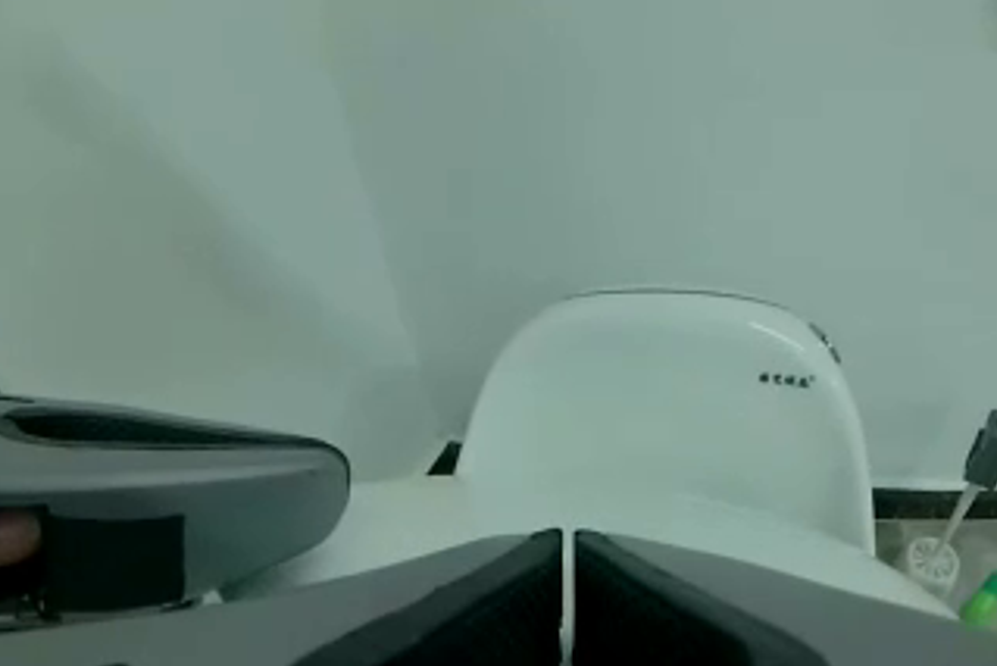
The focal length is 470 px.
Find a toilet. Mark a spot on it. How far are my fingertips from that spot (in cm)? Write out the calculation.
Where the fingertips would meet: at (542, 528), depth ≈ 10.7 cm
Toilet: at (692, 395), depth ≈ 43.9 cm
Ahead = object depth − fingertip depth = 43.9 − 10.7 = 33.2 cm
Right of the fingertips ≈ 12.3 cm
Down from the fingertips ≈ 3.2 cm
Total distance = √(ahead² + right² + down²) = √(33.2² + 12.3² + 3.2²) = 35.5 cm
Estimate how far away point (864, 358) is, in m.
0.698
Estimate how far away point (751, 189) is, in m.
0.639
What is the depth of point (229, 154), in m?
0.541
